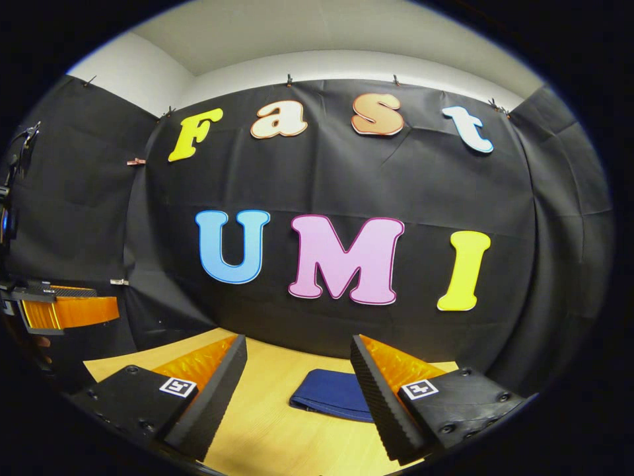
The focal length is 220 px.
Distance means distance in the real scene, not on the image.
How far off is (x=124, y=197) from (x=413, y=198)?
1120mm

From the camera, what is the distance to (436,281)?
0.547 meters

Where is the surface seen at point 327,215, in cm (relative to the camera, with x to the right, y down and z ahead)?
(3.1, -7.6, 61.4)

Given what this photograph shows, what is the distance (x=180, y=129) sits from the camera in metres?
0.688

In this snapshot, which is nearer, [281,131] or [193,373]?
[193,373]

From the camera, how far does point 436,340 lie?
1.794 feet

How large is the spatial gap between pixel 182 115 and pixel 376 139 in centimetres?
85.5

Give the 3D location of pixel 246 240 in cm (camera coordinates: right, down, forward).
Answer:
(-23.5, 0.8, 67.9)

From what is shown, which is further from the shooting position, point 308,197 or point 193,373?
point 308,197

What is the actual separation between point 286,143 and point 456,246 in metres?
0.644

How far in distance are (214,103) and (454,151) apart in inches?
39.14

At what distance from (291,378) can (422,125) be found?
1.003 meters

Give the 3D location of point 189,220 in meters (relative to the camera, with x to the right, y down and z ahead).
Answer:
(-0.513, -0.084, 0.739)

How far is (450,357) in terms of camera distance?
1.754 feet

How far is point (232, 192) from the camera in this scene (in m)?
0.685

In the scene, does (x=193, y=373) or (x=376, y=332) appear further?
(x=376, y=332)

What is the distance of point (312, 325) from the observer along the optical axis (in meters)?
0.662

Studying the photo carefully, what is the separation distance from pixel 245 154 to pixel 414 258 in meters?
0.676

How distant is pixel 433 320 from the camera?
1.793ft

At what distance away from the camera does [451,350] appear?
0.531 meters

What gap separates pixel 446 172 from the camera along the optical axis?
52.5 cm
